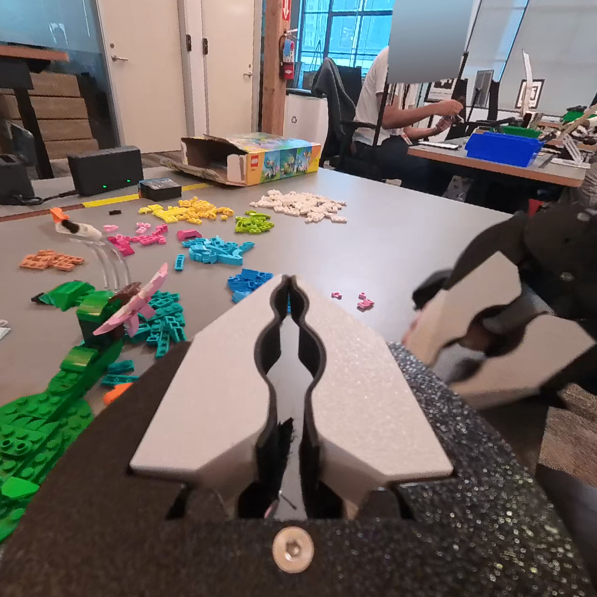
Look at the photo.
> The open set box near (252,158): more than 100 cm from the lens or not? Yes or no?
no
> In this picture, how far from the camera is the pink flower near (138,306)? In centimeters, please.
20.3
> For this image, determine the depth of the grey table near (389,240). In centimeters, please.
50.0
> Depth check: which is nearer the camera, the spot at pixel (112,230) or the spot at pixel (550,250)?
spot at pixel (550,250)
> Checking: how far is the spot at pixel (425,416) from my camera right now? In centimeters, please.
7.5
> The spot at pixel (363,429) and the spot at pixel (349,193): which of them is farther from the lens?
spot at pixel (349,193)
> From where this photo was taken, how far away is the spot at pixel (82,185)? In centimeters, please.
51.9
